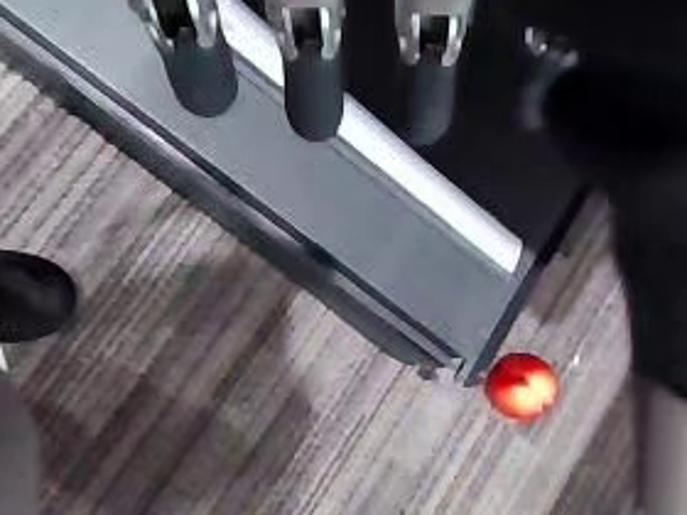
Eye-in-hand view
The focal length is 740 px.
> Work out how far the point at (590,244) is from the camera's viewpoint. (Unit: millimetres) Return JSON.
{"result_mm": 680}
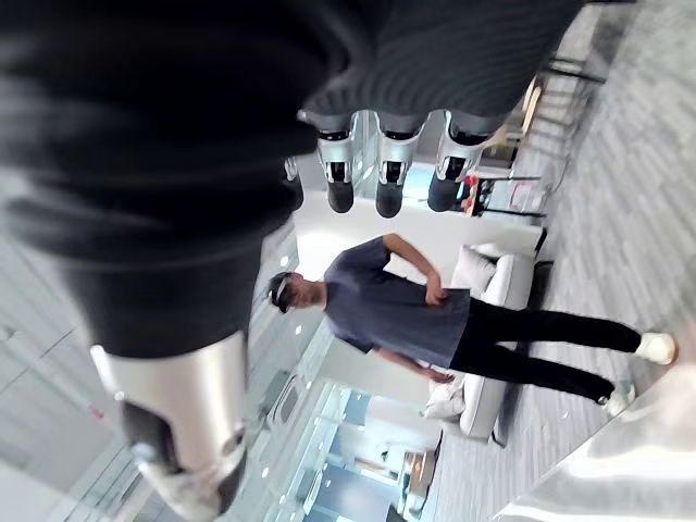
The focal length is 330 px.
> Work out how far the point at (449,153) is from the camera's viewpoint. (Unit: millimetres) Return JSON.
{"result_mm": 127}
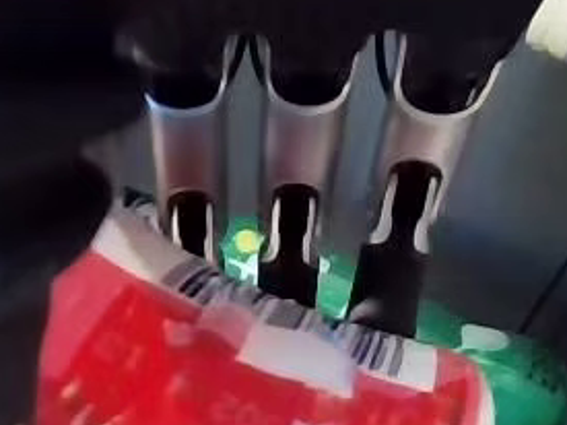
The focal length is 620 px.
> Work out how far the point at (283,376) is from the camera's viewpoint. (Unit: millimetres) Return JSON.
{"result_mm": 93}
